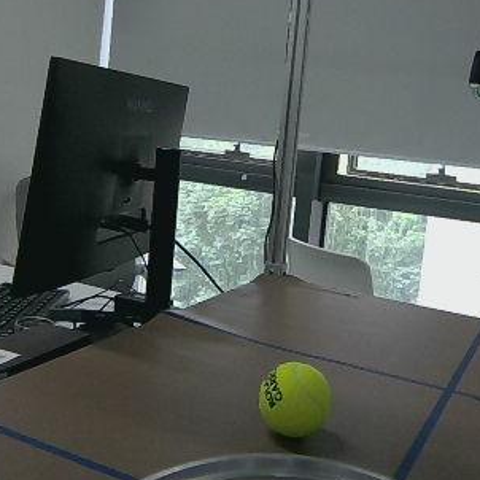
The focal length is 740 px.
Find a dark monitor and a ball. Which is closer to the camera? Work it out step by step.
Dark monitor: at (104, 180), depth ≈ 110.4 cm
Ball: at (294, 398), depth ≈ 67.5 cm
Depths: 67.5 < 110.4
Closer: ball
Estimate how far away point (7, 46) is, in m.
2.400
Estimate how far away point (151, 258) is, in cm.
116.2
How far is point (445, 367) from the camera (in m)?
0.947
